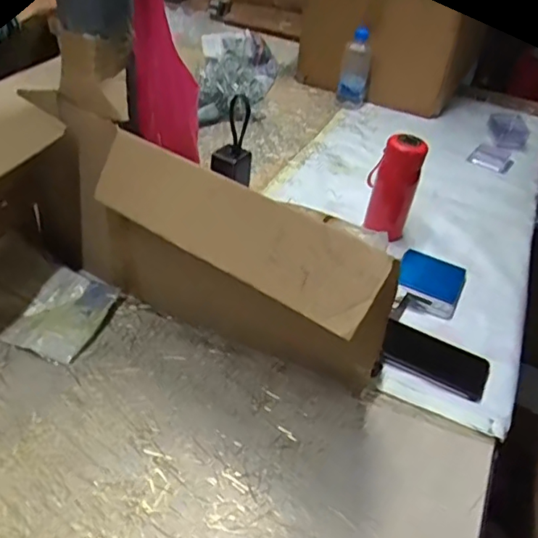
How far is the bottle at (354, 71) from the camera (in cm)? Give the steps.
Opposite edges: (361, 25), (349, 105)
Actual span ≈ 19.6 cm
Span in pixels = √((361 - 349)² + (105 - 25)²) = 81 px
Focal length ≈ 570 px
Distance = focal length × actual span / span in pixels = 570 × 19.6 / 81 = 137.9 cm
